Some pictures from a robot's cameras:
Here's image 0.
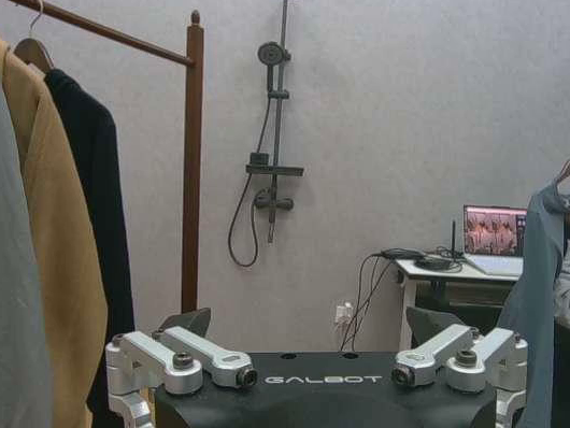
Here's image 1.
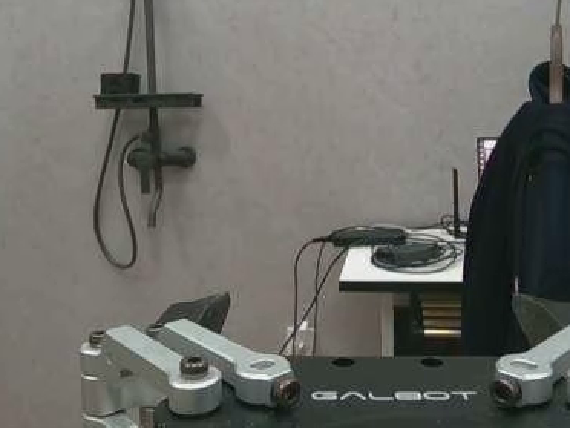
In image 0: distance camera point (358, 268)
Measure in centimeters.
approx. 218 cm
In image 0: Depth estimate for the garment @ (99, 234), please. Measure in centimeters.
approx. 77 cm
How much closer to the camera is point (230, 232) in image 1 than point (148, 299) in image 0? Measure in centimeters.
42 cm
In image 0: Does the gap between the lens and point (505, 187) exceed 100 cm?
yep
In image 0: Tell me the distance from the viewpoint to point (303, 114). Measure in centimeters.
approx. 212 cm
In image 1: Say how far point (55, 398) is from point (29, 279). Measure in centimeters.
approx. 39 cm
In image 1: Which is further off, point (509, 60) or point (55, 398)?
point (55, 398)
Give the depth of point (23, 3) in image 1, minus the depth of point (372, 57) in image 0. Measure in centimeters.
-29 cm
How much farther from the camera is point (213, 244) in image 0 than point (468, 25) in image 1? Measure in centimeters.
62 cm
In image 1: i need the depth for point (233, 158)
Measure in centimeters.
approx. 177 cm
